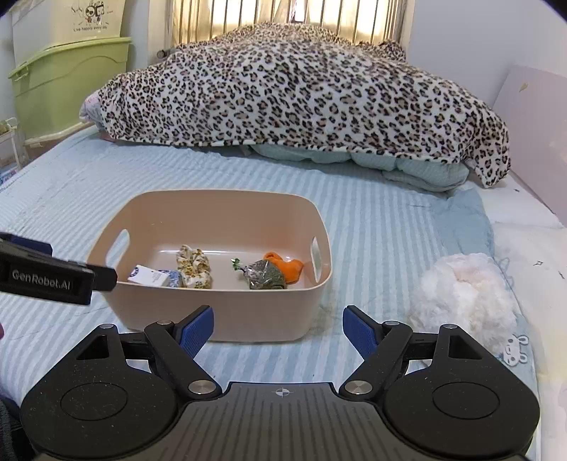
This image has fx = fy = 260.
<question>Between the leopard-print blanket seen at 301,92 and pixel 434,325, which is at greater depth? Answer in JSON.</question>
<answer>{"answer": "leopard-print blanket seen at 301,92"}</answer>
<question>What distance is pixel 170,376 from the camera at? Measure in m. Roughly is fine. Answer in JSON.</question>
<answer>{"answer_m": 0.06}</answer>
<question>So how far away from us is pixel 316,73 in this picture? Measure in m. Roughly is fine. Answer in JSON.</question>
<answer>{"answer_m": 0.61}</answer>
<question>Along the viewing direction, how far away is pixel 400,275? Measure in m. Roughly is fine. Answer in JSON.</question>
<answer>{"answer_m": 0.45}</answer>
